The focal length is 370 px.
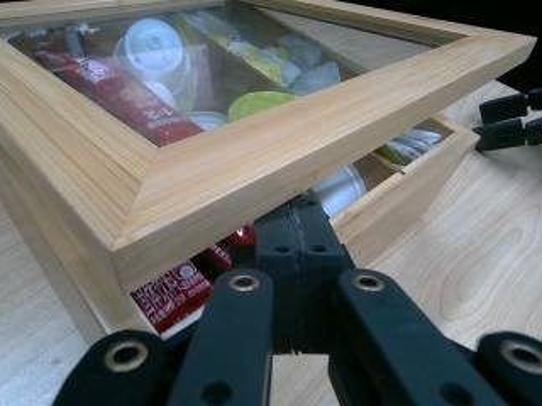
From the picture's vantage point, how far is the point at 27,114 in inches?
3.60

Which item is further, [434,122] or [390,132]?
[434,122]

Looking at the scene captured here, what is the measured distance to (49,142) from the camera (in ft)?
0.271

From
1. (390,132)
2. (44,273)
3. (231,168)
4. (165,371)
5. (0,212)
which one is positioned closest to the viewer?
(165,371)

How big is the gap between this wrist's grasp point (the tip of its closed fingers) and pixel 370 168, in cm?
10.2

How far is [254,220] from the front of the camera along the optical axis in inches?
3.53

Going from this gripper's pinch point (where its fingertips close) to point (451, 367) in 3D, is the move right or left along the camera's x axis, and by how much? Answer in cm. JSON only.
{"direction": "right", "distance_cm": 2.3}

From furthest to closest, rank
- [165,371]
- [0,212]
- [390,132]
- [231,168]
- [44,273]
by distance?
[0,212] → [44,273] → [390,132] → [231,168] → [165,371]

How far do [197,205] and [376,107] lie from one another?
0.236ft

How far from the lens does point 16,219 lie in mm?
189

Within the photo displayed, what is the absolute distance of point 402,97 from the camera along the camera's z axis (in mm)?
128

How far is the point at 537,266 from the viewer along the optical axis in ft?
0.891

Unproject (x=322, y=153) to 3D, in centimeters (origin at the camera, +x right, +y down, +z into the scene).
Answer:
(1.3, -1.2, 9.3)

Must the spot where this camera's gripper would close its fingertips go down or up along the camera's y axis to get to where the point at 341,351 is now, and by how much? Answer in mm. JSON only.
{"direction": "down", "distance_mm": 23}

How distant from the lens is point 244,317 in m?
0.062

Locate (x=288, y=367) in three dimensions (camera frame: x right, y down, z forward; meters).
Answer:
(0.009, 0.082, 0.182)

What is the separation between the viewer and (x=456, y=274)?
0.819 ft

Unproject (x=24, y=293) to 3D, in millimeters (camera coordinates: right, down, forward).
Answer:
(-124, 46, 176)

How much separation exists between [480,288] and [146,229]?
0.245m

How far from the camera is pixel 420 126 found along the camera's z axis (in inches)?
9.28

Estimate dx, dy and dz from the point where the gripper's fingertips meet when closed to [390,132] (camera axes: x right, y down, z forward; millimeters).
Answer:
(37, -31, 10)

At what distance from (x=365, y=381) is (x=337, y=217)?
0.103 m

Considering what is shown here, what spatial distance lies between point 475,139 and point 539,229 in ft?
0.425

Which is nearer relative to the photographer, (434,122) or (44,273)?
(44,273)

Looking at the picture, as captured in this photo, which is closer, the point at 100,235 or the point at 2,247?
the point at 100,235

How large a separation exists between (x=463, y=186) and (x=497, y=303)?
11.4 centimetres
